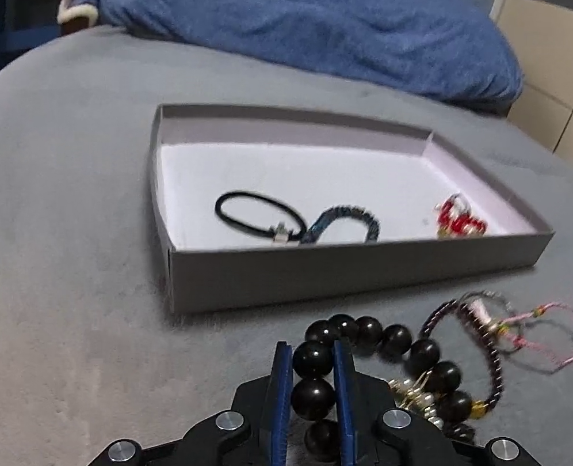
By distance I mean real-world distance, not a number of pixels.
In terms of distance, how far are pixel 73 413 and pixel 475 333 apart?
0.201m

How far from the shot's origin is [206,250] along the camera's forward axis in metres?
0.131

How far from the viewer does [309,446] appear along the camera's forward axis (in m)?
0.097

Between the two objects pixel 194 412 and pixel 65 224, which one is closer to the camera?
pixel 194 412

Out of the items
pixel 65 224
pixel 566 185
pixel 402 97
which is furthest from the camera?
pixel 402 97

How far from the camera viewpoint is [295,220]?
227 millimetres

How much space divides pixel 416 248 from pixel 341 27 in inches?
35.43

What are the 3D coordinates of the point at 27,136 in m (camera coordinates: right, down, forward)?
(-0.241, -0.094, 0.255)

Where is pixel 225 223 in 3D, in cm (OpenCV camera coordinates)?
(-3.6, -0.6, 21.0)

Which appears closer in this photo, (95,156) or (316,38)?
(95,156)

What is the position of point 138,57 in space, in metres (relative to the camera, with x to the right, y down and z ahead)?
(-0.287, -0.339, 0.579)

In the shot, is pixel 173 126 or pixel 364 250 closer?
pixel 364 250

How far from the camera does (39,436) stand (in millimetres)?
88

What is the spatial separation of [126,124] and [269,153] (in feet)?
0.482

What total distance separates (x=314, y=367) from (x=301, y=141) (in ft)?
0.820

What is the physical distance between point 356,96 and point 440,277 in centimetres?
49.2

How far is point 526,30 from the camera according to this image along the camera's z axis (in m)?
1.347

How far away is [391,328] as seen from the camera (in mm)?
154

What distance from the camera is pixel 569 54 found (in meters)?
1.100

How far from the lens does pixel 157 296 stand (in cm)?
15.6

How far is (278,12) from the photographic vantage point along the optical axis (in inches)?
32.53

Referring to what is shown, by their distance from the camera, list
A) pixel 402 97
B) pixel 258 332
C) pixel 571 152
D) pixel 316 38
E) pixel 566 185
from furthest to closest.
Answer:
pixel 571 152, pixel 316 38, pixel 402 97, pixel 566 185, pixel 258 332

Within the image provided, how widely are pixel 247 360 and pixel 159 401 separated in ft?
0.134
